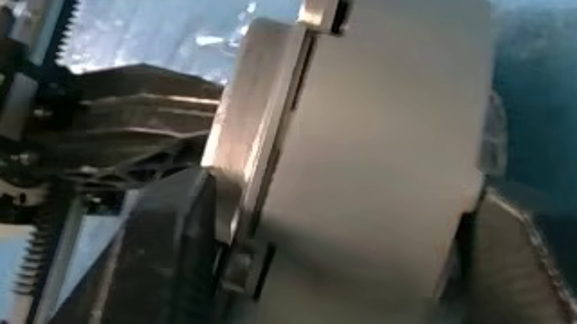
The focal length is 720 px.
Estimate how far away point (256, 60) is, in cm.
10.6
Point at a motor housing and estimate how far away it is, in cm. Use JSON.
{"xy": [379, 233], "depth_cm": 8.8}
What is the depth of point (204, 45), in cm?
29.0
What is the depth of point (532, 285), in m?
0.073
